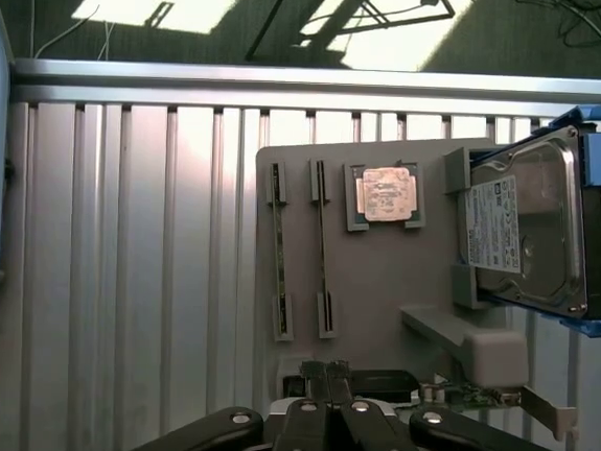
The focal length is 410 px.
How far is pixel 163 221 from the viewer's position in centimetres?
35.6

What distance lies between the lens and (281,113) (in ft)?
1.182

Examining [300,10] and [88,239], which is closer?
[88,239]

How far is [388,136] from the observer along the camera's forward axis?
0.361 metres

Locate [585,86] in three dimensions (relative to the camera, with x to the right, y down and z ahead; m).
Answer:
(0.254, -0.124, 0.365)

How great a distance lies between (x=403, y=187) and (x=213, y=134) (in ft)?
0.554

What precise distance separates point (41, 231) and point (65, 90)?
0.124 m

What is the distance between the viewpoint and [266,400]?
0.352 metres

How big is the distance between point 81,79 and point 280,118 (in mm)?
174

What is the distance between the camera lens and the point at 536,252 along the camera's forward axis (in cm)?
23.6

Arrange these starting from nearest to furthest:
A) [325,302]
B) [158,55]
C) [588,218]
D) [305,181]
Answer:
[588,218]
[325,302]
[305,181]
[158,55]

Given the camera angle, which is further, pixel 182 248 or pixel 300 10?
pixel 300 10

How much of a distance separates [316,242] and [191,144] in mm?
138

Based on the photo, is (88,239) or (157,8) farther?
(157,8)

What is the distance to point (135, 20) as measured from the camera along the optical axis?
1.184 meters

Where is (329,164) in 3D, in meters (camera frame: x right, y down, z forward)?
(0.025, -0.051, 0.348)

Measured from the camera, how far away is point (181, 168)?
0.358 m

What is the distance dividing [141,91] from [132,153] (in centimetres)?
5.5

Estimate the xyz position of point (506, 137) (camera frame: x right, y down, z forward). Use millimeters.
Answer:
(182, -78, 364)

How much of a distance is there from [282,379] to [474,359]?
0.497 ft

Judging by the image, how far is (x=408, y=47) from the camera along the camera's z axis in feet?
3.946

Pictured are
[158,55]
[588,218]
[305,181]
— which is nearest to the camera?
[588,218]

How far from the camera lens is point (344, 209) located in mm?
347
